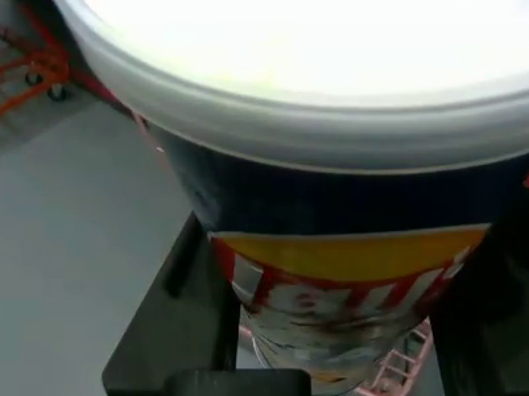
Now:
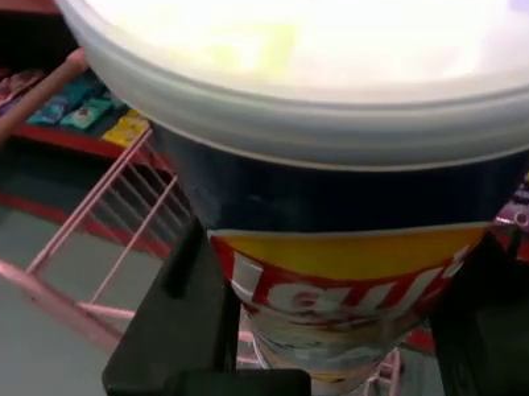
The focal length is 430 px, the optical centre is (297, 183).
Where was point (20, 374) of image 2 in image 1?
[65, 236]
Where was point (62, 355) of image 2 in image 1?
[107, 231]
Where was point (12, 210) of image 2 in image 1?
[96, 98]
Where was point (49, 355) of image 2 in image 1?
[95, 227]
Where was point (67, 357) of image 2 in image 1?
[111, 233]
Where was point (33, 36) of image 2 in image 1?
out of view
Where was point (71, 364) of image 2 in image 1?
[113, 241]
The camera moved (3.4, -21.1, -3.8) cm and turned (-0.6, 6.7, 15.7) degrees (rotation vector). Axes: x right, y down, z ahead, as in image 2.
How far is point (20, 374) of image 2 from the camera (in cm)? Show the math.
Same point in image 1: (65, 236)
Lens distortion: small
Corrected for the turn = (65, 236) rotated by (0.6, -6.7, -15.7) degrees = (21, 307)
Shift in y = 307 - 374 = -67 px
Pixels from centre = 307 - 183 = 124 px
Depth = (focal length * move down - pixels from centre * move ahead) / shift = (430 * (-21.1) - 124 * (-3.8)) / (-67) = (-9073 - (-471.2)) / (-67) = -8601.8 / (-67) = 128.4 cm
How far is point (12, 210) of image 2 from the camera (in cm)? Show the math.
Same point in image 1: (96, 98)
Lens distortion: small
Corrected for the turn = (96, 98) rotated by (0.6, -6.7, -15.7) degrees = (13, 156)
Shift in y = 156 - 210 = -54 px
Pixels from centre = 156 - 183 = -27 px
Depth = (focal length * move down - pixels from centre * move ahead) / shift = (430 * (-21.1) - (-27) * (-3.8)) / (-54) = (-9073 - 102.6) / (-54) = -9175.6 / (-54) = 169.9 cm
